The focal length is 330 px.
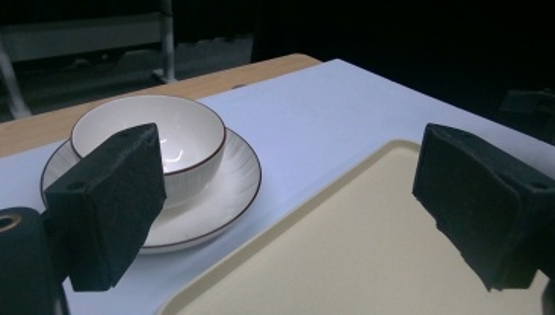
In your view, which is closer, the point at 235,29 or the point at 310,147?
the point at 310,147

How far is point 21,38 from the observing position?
1395 millimetres

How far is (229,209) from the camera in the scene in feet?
0.930

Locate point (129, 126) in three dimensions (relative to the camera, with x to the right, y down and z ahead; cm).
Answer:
(-13.2, -2.8, 28.9)

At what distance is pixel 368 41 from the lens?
1.036 metres

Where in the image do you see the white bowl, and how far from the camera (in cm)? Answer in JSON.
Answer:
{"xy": [185, 141], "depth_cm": 31.5}

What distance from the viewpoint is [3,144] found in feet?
1.176

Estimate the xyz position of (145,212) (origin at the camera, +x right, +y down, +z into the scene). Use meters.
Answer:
(-0.035, 0.015, 0.086)

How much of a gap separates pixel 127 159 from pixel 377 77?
62.6cm

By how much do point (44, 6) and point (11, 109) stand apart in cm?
50.2

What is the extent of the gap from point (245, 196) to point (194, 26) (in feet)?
7.970

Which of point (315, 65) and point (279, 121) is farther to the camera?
point (315, 65)

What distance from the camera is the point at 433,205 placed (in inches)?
3.77

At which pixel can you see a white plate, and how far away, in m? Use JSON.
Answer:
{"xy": [241, 182], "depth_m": 0.313}

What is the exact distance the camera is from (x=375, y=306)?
0.798 ft

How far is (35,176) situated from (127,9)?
5.913 ft

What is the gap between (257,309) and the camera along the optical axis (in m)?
0.227

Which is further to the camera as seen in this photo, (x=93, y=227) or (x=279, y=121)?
(x=279, y=121)

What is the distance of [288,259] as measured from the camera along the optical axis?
0.264 metres
